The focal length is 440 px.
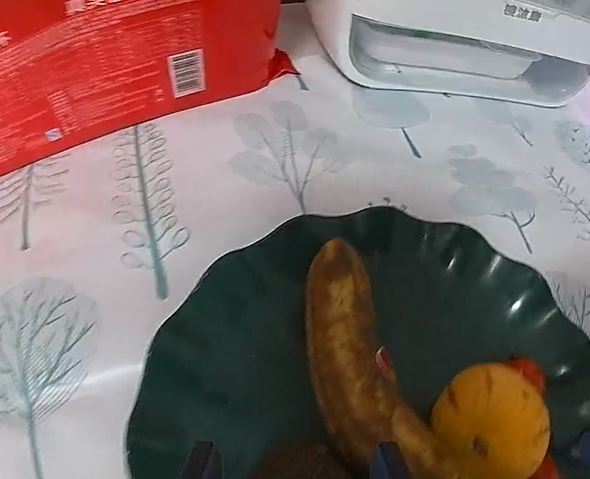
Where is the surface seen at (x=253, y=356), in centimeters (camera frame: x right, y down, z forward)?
(-2.0, 5.5, 20.2)

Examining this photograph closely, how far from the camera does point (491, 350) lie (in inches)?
8.28

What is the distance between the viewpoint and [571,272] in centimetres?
25.6

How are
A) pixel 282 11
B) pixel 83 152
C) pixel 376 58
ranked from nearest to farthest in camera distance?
pixel 83 152 → pixel 376 58 → pixel 282 11

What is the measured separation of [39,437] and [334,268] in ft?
0.572

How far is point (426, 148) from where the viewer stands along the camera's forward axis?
305 mm

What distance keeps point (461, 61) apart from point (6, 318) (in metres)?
0.375

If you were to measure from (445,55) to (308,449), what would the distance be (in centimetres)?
30.7

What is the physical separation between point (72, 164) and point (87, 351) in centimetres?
14.7

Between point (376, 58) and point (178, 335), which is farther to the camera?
point (376, 58)

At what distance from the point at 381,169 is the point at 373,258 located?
8.6cm

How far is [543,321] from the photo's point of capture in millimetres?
209

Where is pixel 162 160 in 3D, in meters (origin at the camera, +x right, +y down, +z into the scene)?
(-0.088, -0.056, 0.286)

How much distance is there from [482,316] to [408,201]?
90 mm

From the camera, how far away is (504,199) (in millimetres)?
284

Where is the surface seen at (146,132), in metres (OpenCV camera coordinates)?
(-0.106, -0.082, 0.302)

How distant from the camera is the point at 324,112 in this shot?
0.319m

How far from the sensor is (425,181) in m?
0.286

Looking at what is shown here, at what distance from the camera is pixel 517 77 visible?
346 millimetres

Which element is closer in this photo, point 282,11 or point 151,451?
point 151,451

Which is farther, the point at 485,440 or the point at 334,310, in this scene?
the point at 334,310

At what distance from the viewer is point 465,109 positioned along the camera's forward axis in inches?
13.32

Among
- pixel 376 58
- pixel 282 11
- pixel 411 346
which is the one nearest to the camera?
pixel 411 346
